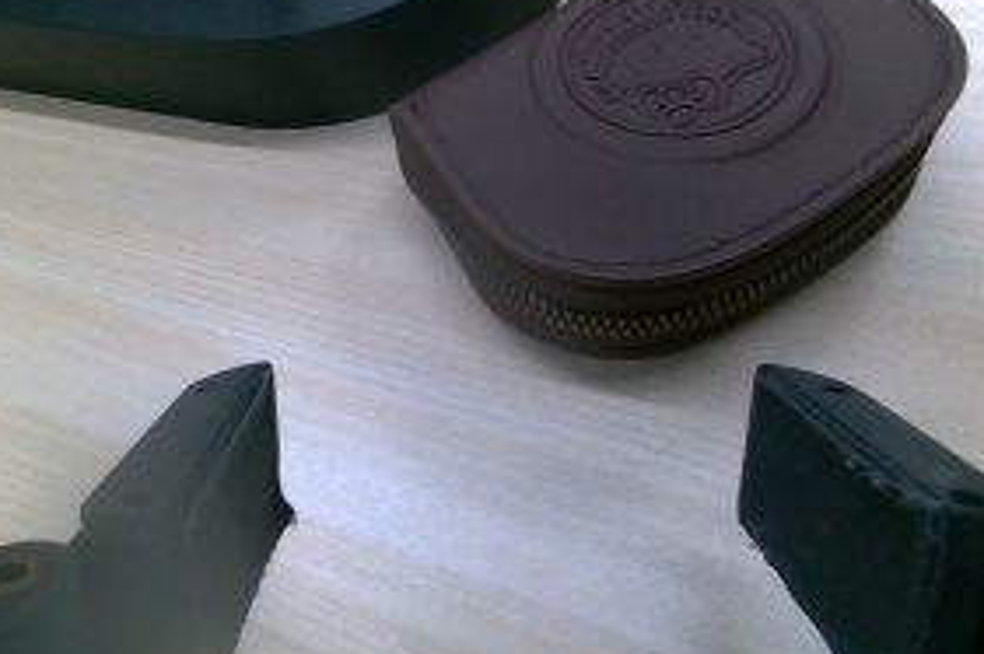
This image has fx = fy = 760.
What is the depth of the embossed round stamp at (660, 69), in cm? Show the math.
True size ≈ 5.7 cm
Edges: (537, 69), (824, 69)
Size in the image = 824 − 537 = 287 px
Depth = focal length × true size ÷ size in the image = 760 × 5.7 ÷ 287 = 15.1 cm
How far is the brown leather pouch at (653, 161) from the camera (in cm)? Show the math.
True size ≈ 10.9 cm
Edges: (467, 270), (927, 2)
Size in the image = √((927 − 467)² + (270 − 2)²) = 532 px
Depth = focal length × true size ÷ size in the image = 760 × 10.9 ÷ 532 = 15.6 cm
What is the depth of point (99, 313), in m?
0.189
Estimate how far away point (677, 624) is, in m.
0.127
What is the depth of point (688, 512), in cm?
13.6
